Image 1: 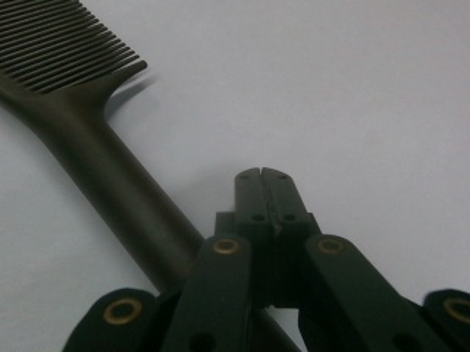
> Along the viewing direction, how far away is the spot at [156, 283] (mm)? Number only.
79
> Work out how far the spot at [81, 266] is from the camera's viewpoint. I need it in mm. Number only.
97
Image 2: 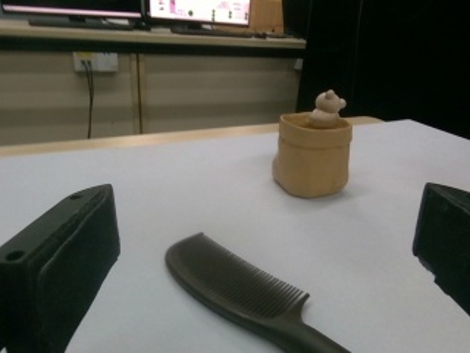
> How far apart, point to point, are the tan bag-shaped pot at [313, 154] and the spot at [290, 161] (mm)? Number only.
25
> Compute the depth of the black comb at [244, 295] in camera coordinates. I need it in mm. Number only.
211
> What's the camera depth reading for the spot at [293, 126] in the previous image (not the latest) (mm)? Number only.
136
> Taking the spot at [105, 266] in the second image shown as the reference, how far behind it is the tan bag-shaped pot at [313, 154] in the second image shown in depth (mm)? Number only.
235
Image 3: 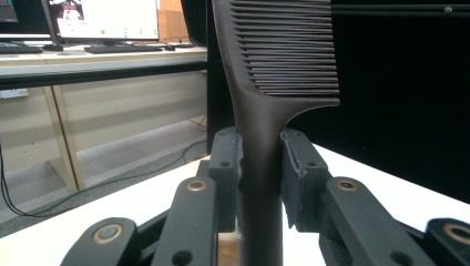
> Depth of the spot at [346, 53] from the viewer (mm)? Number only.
1005
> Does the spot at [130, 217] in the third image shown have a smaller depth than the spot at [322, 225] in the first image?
no
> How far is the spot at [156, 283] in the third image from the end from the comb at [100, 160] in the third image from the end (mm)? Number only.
34
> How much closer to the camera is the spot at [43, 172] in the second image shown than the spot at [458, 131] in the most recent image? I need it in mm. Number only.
489
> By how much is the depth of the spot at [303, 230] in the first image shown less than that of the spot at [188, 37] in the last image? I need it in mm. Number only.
1926
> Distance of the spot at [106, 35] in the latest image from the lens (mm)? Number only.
1418
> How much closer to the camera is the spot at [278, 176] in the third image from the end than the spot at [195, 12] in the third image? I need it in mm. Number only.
1746
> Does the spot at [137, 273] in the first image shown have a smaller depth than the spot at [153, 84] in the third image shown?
yes
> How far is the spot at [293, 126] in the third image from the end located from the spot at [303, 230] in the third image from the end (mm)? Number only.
68
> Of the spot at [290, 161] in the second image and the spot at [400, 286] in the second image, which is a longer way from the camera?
spot at [290, 161] in the second image
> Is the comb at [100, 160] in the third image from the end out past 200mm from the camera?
no
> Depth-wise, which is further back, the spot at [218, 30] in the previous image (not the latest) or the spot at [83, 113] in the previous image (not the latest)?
spot at [218, 30] in the previous image (not the latest)
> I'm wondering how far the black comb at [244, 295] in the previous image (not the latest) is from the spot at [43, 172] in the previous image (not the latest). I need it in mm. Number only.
268
